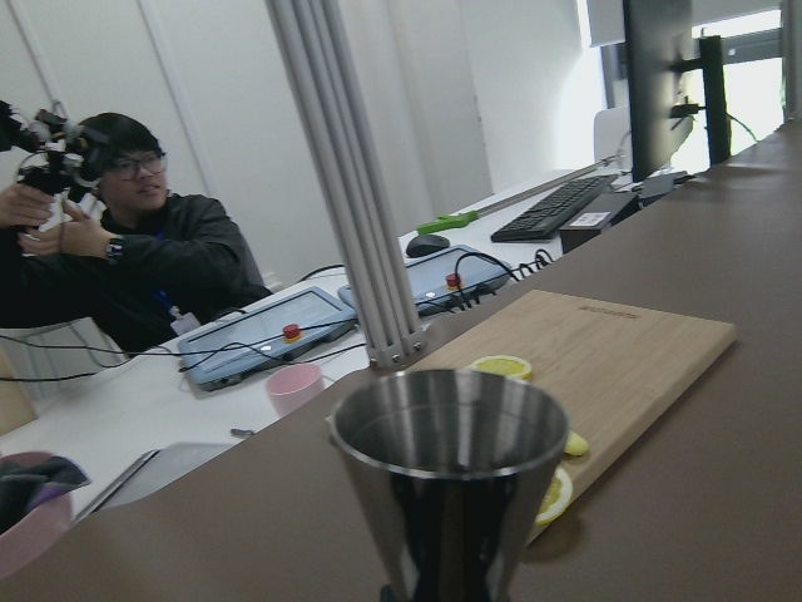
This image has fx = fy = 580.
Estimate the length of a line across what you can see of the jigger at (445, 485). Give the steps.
Physical size: about 3.6 cm
Endpoints: (352, 485), (548, 485)
Apparent size = 548 - 352 = 196 px
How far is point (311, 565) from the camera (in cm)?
41.4
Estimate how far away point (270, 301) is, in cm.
123.1
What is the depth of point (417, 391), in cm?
13.0
